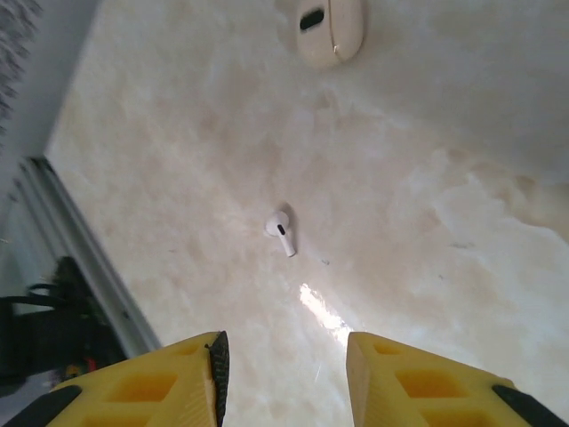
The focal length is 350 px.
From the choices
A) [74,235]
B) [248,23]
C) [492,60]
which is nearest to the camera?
[492,60]

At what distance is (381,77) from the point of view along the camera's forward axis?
0.220 m

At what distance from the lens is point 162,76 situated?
352 mm

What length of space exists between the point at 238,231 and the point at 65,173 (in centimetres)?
32.0

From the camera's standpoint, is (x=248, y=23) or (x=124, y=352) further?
(x=124, y=352)

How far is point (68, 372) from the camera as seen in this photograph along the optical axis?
0.400 metres

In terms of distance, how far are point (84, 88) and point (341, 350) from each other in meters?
0.446

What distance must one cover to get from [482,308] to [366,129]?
4.86 inches

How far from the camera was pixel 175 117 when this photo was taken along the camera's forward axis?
336 mm

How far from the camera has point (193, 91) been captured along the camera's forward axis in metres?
0.323

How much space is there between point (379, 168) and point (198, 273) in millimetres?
179

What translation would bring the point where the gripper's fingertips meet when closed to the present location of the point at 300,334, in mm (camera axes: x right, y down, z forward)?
(11, 46, 151)

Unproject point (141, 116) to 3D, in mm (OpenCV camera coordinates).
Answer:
(-151, -106, 368)

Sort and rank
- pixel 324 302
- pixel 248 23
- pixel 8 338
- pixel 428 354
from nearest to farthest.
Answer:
pixel 428 354, pixel 324 302, pixel 248 23, pixel 8 338

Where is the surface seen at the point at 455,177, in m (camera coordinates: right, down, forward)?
(0.095, -0.022, 0.193)

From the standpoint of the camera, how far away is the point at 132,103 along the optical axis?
38.0 cm

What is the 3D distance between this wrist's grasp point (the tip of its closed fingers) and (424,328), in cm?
13.4

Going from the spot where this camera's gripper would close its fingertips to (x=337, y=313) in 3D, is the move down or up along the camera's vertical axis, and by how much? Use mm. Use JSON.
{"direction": "down", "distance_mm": 28}

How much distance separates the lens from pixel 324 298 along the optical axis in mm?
235

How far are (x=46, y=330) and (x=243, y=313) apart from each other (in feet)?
0.735

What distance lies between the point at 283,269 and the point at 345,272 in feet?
0.162

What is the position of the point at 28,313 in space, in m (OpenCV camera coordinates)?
(-0.274, 0.103, 0.371)

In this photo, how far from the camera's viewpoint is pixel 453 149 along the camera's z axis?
0.194 metres

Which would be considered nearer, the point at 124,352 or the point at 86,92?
the point at 124,352

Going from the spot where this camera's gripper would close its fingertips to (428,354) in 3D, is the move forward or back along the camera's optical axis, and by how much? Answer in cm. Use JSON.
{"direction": "back", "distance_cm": 1.8}

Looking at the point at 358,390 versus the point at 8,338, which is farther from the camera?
the point at 8,338

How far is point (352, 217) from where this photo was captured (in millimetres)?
227
